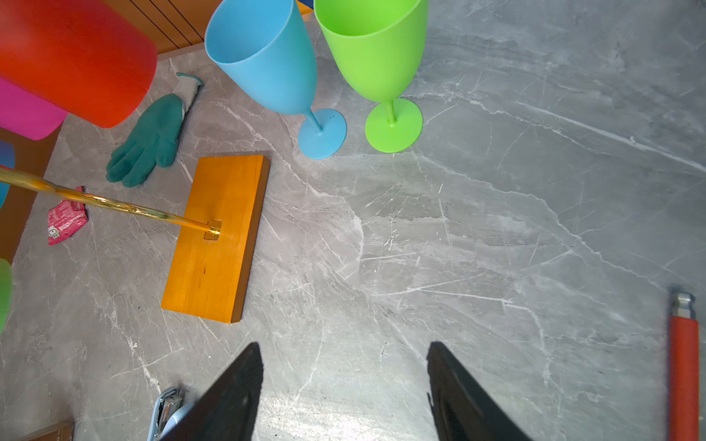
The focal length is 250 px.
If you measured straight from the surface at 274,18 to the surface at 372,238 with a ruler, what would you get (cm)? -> roughly 23.4 centimetres
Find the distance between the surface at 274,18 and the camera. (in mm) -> roughly 237 millimetres
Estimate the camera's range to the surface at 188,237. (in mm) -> roughly 355 millimetres
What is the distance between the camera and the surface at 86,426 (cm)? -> roughly 35.3 centimetres
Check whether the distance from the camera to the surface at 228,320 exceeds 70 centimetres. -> no
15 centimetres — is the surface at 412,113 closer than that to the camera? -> no
